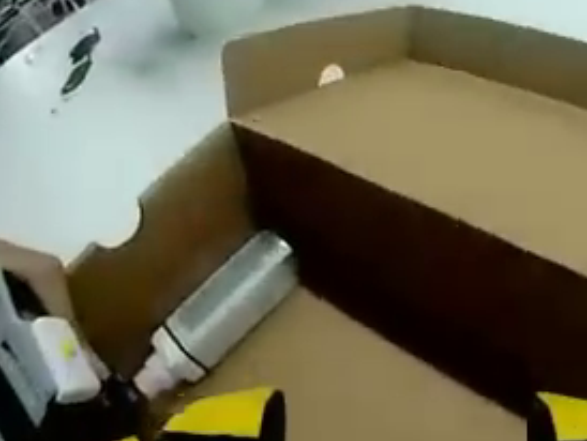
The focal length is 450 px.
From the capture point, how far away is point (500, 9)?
480mm

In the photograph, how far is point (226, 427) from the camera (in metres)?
0.093

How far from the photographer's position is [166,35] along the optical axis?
46.2 centimetres

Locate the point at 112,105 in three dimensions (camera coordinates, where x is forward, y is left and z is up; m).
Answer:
(0.399, 0.178, 0.105)

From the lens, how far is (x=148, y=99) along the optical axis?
1.313ft

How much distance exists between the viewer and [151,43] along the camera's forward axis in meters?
0.455

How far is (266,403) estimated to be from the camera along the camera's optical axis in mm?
104

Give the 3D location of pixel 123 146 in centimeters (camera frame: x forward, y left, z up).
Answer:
(36.8, 15.0, 6.1)

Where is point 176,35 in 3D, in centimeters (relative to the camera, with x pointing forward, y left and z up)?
(46.0, 13.7, 20.0)

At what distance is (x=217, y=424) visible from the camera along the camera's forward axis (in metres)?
0.094

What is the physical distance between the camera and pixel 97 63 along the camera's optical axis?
0.443m

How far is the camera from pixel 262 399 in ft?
0.347
